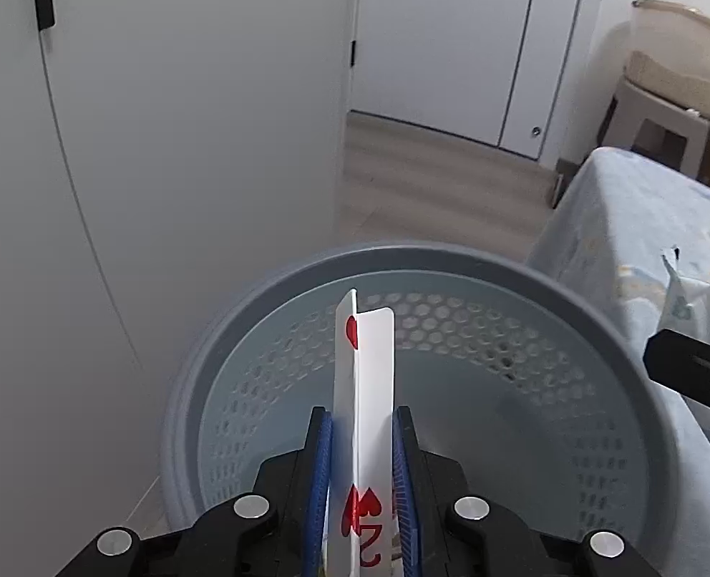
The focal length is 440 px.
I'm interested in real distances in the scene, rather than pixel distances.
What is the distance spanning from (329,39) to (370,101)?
1.141 meters

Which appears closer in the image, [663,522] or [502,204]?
[663,522]

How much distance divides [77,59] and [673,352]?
0.395 m

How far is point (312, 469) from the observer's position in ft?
0.297

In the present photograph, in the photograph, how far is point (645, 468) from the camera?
7.11 inches

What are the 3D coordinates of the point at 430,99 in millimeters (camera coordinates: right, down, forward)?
(282, -721, 1548)

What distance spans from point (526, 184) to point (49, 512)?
1525 mm

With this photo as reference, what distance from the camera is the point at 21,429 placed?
0.300 m

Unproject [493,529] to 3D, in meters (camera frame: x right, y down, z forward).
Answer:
(0.025, 0.042, 0.067)

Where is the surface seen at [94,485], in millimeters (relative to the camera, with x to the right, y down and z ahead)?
(-307, 224, 412)

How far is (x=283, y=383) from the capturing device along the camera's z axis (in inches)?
11.47

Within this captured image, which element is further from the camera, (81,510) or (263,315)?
(81,510)

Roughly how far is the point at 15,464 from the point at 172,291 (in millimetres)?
261

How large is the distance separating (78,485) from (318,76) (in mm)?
625

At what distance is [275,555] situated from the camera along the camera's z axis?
2.56 inches

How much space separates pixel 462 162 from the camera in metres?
1.463

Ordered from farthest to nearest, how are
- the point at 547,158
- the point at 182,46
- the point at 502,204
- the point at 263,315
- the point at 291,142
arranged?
the point at 547,158, the point at 502,204, the point at 291,142, the point at 182,46, the point at 263,315

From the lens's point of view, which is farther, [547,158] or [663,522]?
[547,158]

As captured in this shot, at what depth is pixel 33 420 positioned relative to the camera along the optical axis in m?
0.314

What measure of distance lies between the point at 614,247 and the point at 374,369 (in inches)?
12.76

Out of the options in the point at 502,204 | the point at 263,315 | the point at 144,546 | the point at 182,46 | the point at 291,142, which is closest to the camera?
the point at 144,546

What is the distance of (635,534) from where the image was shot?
0.527 ft

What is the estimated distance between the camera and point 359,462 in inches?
4.22
